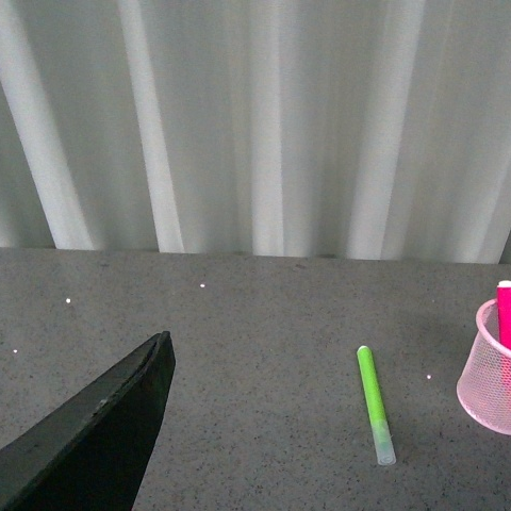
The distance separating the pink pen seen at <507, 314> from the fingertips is 30.4 cm.
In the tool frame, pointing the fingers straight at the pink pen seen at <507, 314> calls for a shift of 16.6 cm to the right and 14.7 cm down.
